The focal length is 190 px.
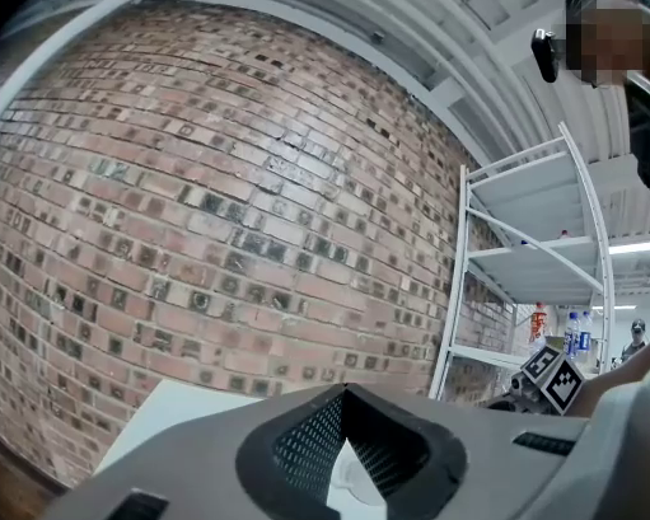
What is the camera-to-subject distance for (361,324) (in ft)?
1.892

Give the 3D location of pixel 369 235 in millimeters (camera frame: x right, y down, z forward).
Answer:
(149, -84, 637)

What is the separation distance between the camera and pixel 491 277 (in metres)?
0.836

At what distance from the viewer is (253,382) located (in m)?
0.435

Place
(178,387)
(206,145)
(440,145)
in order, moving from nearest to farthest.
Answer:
(178,387), (206,145), (440,145)

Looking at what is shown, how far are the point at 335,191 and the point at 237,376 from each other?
24.09 inches

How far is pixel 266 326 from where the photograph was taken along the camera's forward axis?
47.5 cm

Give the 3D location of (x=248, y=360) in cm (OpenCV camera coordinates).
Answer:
(-20.2, 25.3, 44.2)

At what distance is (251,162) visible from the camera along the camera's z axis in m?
0.527

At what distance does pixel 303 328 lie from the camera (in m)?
0.508

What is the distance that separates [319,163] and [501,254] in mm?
801

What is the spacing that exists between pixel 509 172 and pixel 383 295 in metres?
0.885

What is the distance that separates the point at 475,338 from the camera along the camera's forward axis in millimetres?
832

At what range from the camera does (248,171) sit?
1.709 feet

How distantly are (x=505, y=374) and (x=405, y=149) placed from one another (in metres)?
1.785

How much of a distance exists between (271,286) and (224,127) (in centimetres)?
50.5

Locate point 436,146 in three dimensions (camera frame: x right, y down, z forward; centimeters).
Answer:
(61.1, -66.1, 91.2)

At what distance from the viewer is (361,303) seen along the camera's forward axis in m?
0.587

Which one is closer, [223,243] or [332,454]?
[332,454]

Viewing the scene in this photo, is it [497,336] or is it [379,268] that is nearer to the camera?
[379,268]

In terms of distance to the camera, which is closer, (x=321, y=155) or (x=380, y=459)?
(x=380, y=459)

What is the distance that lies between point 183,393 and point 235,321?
0.219m

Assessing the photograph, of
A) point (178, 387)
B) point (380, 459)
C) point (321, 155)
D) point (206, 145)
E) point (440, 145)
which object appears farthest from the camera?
point (440, 145)
